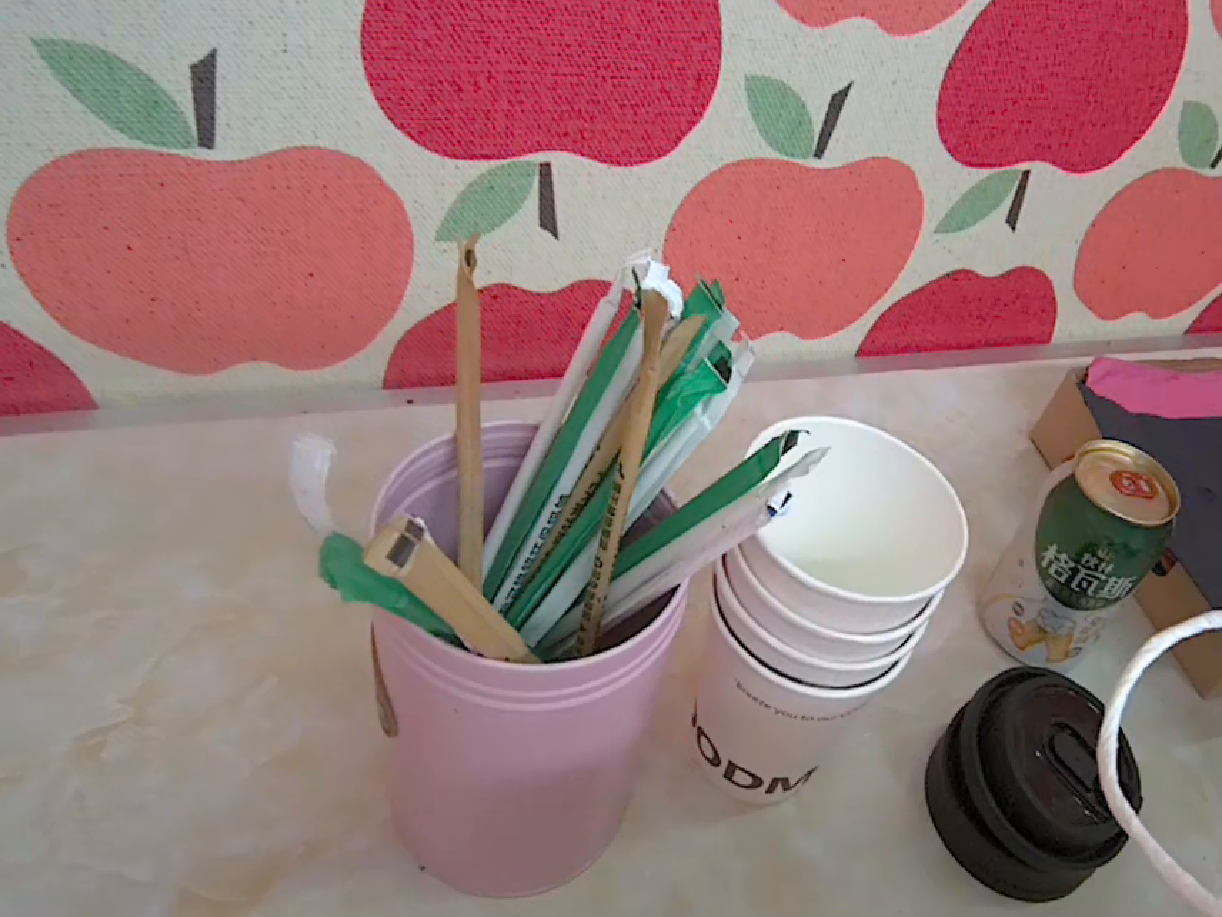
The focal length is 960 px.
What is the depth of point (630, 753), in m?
0.370
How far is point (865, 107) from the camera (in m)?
0.585
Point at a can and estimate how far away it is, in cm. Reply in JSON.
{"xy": [1091, 539], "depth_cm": 46.8}
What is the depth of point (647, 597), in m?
0.331
